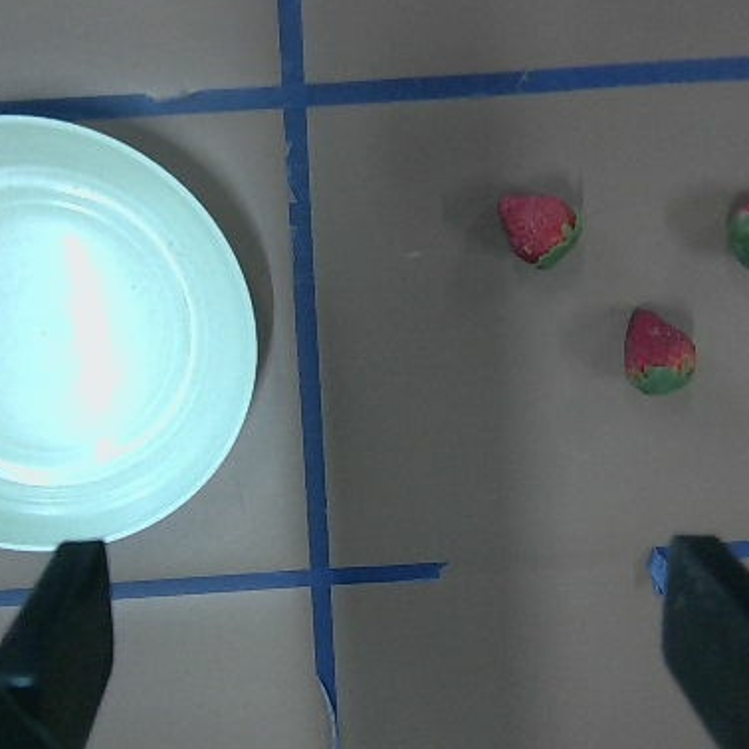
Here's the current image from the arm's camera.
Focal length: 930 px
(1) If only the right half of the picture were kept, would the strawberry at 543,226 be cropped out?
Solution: no
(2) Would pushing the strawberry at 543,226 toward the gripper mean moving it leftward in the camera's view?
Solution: yes
